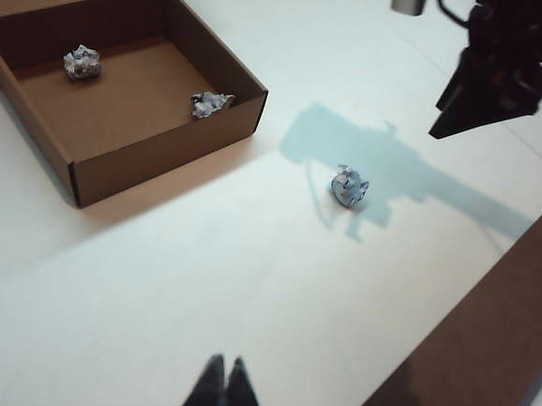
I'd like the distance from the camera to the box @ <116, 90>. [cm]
47.0 cm from the camera.
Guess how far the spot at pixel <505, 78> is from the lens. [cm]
Maybe 29.7 cm.
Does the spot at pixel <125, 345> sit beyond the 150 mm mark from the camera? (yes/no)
yes
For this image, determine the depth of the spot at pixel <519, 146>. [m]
Maybe 0.599 m.
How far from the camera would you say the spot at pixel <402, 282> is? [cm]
Roughly 42.7 cm.
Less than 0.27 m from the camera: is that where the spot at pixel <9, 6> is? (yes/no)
no
